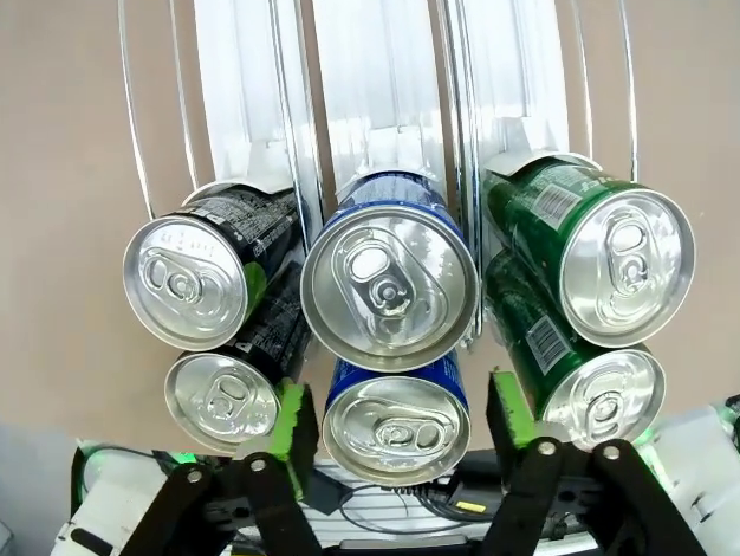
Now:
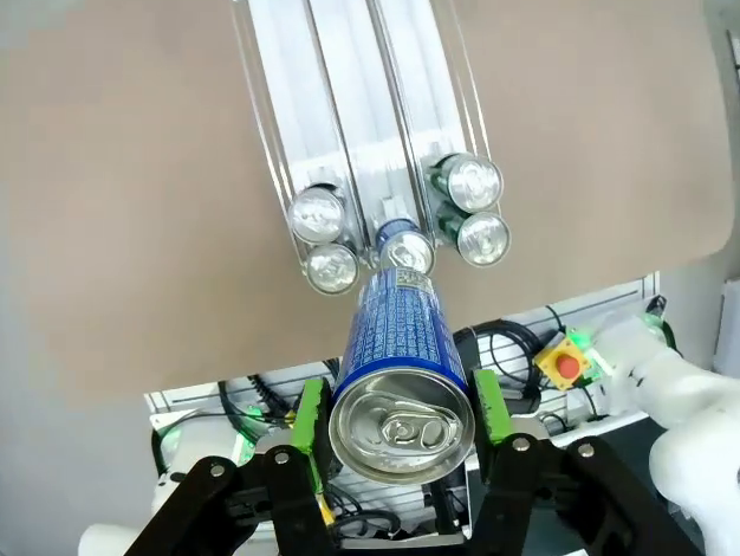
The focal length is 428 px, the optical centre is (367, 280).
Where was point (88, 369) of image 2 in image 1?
out of view
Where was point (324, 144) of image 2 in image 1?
[280, 96]
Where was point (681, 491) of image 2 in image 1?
out of view
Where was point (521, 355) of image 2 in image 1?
hidden
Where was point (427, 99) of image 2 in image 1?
[505, 31]
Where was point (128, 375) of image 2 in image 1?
[18, 405]
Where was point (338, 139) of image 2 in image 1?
[310, 86]
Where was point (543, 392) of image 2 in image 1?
hidden
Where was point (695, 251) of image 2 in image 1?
out of view
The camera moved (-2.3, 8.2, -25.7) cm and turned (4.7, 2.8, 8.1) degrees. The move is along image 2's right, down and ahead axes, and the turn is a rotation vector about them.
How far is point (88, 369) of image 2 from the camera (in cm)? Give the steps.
In image 1: out of view, so can't triangulate
Depth: about 57.9 cm
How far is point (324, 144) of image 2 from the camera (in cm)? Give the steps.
In image 1: (280, 96)
Lens distortion: too large to triangulate
Depth: about 48.7 cm
